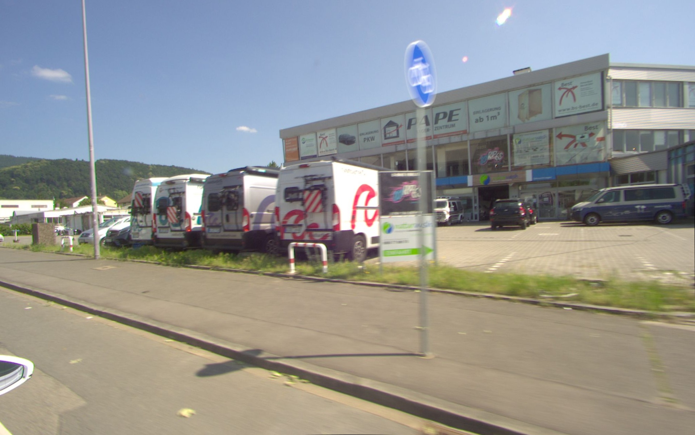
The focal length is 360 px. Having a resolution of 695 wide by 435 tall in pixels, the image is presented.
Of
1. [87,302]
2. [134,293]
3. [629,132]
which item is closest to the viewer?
[87,302]

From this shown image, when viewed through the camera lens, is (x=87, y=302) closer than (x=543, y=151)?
Yes

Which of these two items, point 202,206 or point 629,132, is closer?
point 202,206

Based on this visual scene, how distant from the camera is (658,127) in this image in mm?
26691

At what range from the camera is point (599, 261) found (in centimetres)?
800

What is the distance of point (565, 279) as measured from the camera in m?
5.43

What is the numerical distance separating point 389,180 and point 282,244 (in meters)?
3.57

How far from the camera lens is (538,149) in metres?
26.9

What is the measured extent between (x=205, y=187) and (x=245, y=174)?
1713mm

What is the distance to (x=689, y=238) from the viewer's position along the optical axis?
11.8 m

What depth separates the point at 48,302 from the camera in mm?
6934

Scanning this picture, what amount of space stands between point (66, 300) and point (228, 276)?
117 inches

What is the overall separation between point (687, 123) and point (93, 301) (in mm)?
38019

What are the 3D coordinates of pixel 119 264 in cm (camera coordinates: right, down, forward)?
(-691, 118, 1075)

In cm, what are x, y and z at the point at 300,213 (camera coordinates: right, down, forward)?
(-116, -25, 875)

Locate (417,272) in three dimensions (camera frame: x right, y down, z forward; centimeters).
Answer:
(138, 92, 706)

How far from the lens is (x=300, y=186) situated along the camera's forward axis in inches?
345

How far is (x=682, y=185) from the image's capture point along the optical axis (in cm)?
2072

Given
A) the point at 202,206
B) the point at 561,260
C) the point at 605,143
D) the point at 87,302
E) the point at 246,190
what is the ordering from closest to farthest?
the point at 87,302 → the point at 561,260 → the point at 246,190 → the point at 202,206 → the point at 605,143

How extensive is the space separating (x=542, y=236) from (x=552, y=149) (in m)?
14.6

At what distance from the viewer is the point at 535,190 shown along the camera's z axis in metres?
28.8

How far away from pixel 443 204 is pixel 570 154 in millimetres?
9860

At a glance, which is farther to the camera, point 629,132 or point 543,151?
point 629,132
